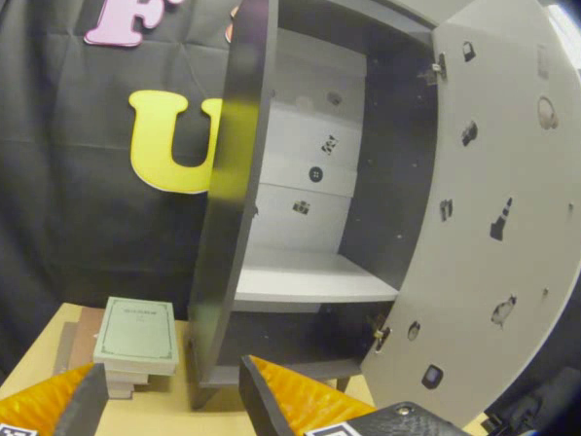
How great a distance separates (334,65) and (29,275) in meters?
1.24

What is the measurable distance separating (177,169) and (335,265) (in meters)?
0.55

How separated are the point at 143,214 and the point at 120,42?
26.27 inches

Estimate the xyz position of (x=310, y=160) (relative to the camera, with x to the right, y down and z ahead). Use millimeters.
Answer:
(62, -175, 840)

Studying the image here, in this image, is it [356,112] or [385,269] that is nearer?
[385,269]

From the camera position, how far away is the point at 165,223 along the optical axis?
0.90 metres

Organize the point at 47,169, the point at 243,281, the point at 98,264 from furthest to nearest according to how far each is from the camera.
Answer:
the point at 98,264
the point at 47,169
the point at 243,281

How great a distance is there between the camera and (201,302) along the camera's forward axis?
25.15 inches

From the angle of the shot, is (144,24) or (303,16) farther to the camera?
(144,24)

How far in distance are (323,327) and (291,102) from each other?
70.7cm

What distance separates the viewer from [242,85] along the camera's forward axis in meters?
0.54

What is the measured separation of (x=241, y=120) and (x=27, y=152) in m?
0.70

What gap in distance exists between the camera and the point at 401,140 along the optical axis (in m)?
0.72

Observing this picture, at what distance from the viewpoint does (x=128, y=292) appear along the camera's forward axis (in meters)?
0.90

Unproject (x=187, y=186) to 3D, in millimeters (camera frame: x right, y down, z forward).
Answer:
(-308, -110, 893)

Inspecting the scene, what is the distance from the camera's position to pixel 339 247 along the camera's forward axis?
93.0cm

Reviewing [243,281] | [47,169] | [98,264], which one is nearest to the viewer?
[243,281]

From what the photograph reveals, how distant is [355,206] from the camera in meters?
0.89

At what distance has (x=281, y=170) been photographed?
0.81 meters

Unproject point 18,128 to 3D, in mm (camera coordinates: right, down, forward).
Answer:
(-785, -320, 629)

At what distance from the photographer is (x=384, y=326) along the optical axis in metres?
0.66

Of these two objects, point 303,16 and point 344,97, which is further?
point 344,97

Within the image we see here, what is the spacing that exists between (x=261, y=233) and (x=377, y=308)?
1.241 feet
